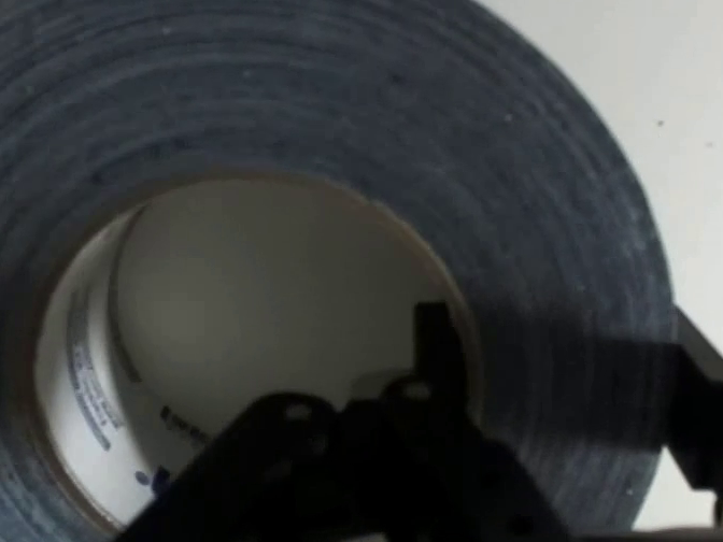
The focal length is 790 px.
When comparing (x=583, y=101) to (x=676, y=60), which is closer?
(x=583, y=101)

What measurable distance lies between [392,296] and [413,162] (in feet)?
0.192

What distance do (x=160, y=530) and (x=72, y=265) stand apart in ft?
0.197

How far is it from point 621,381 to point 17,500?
11.3 centimetres

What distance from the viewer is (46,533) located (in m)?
0.151

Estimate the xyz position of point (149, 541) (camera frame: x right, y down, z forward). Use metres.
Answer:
(-0.025, 0.031, 0.093)

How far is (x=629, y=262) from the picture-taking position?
0.139 metres

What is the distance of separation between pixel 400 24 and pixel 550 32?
5.9 cm

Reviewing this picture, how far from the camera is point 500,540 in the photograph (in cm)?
8.5

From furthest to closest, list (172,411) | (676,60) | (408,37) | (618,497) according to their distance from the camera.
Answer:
(172,411)
(676,60)
(618,497)
(408,37)

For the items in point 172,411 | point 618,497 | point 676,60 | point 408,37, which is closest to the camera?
point 408,37

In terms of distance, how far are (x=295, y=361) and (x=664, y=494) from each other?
0.333 feet

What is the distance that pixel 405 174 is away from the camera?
0.439 feet

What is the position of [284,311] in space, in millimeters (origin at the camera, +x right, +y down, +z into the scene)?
(-18, 10, 188)

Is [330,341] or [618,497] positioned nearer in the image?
[618,497]

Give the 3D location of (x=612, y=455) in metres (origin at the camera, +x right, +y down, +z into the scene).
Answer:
(0.048, 0.035, 0.148)

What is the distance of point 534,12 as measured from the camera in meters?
0.172

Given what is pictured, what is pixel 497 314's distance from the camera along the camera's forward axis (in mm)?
141

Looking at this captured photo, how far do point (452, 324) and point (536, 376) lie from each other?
0.018 metres

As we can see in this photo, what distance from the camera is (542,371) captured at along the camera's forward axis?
0.472ft

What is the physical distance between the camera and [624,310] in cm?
14.1

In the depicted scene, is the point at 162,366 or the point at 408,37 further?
the point at 162,366

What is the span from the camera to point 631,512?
0.151m
